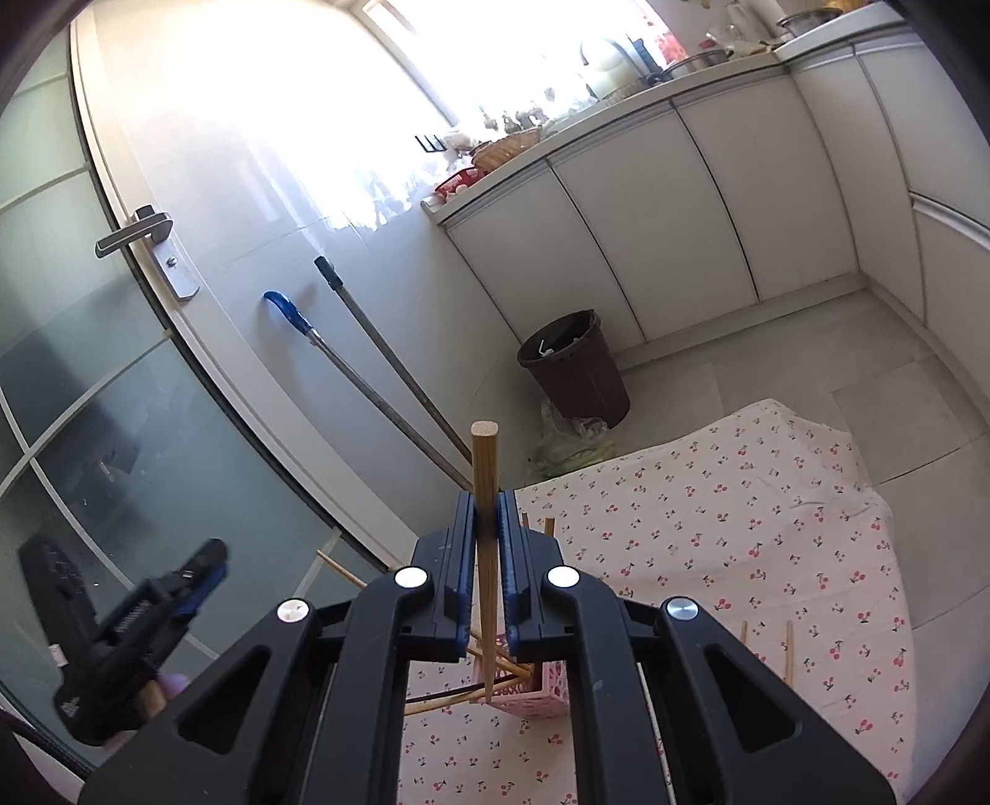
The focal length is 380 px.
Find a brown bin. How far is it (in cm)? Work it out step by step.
Position in the image: (579, 376)
Edges: (543, 388), (614, 362)
Apparent span = sqrt((614 - 543)^2 + (388 - 362)^2) = 76 px
True span: about 21.6 cm
Depth = focal length * true span / apparent span = 380 * 21.6 / 76 = 108.0 cm
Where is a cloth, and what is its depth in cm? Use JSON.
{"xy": [750, 515], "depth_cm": 34.4}
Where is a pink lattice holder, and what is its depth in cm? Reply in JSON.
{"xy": [524, 700], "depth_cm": 25.5}
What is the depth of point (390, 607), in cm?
6.7
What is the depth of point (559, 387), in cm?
103.6
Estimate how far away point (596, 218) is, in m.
0.959
